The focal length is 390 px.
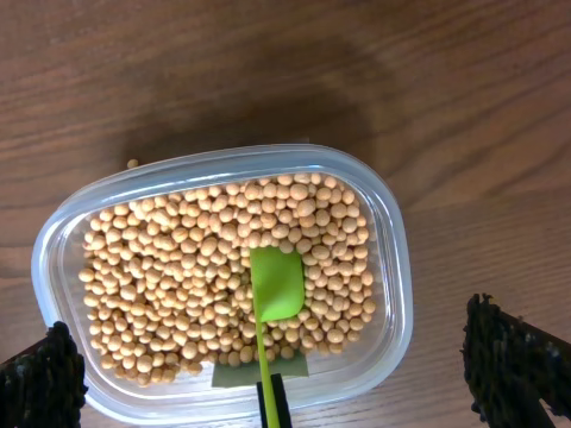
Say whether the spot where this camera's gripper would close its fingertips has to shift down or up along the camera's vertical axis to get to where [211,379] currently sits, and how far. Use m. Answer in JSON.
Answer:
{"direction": "down", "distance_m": 0.050}

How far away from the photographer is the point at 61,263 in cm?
16.5

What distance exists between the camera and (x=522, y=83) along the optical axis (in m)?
0.22

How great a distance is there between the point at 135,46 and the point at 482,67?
19.0 cm

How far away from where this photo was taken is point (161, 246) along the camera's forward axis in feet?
0.58

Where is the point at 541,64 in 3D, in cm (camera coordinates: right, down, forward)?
(13.8, -8.1, 21.7)

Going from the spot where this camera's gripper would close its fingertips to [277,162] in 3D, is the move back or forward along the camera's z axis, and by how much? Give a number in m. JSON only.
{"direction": "forward", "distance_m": 0.063}

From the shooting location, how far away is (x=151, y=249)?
0.18m

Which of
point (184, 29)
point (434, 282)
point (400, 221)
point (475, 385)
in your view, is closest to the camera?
point (475, 385)

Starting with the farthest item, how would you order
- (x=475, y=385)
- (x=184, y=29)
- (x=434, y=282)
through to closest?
1. (x=434, y=282)
2. (x=184, y=29)
3. (x=475, y=385)

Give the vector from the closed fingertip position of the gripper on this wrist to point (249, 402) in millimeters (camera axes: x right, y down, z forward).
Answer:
(-11, 59, 95)

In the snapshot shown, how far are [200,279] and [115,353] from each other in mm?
56

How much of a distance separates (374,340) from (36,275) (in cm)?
15.4

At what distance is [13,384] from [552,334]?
293 mm

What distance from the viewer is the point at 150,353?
18.9 centimetres

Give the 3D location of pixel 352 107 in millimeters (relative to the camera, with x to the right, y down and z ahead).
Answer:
(37, -59, 218)

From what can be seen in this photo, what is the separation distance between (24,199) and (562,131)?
31.6 cm

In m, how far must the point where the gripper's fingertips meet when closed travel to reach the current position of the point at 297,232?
0.09

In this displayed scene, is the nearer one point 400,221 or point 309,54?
point 400,221

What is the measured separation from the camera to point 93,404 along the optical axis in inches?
6.88

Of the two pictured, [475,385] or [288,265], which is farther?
[288,265]

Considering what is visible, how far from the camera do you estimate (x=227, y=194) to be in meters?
0.17

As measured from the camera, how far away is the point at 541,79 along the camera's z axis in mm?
218

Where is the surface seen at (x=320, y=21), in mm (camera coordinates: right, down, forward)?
(18, -103, 206)

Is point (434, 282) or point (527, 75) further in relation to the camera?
point (434, 282)

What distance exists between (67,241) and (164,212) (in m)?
0.04

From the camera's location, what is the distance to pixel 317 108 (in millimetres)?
217
